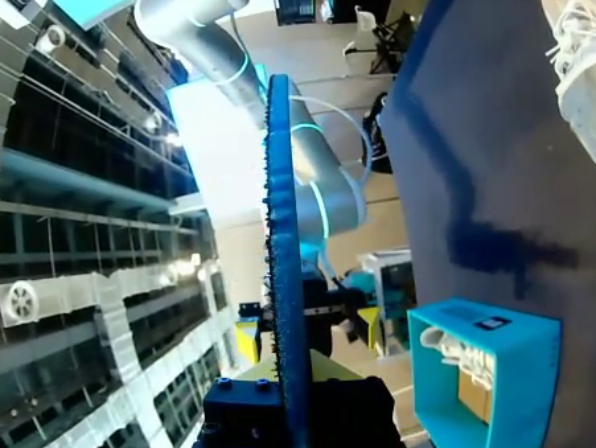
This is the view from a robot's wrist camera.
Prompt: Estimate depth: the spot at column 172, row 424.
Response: approx. 462.1 cm

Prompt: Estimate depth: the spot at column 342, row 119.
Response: approx. 217.1 cm

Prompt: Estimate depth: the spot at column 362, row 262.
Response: approx. 217.5 cm

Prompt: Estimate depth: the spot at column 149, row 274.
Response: approx. 525.1 cm

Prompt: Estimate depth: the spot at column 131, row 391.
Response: approx. 384.0 cm

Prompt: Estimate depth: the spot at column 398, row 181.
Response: approx. 93.5 cm

